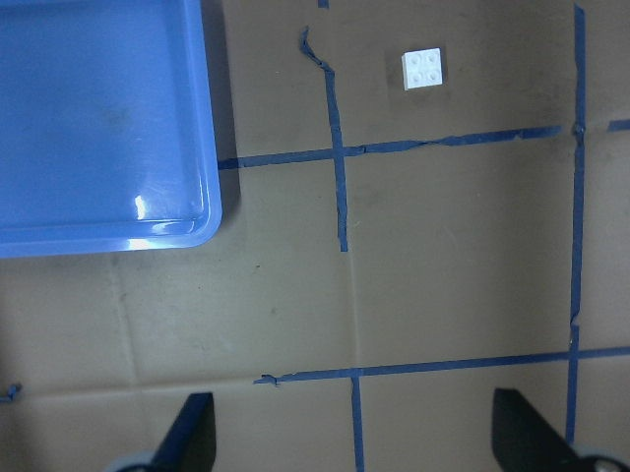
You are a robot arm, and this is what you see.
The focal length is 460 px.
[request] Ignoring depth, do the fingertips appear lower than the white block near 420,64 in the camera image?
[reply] Yes.
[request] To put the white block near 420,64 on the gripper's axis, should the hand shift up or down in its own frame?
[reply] Up.
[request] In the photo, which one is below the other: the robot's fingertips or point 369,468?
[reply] Point 369,468.
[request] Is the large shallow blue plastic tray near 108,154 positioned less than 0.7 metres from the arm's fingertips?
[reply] Yes.
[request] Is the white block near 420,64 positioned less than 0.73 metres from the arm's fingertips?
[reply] Yes.
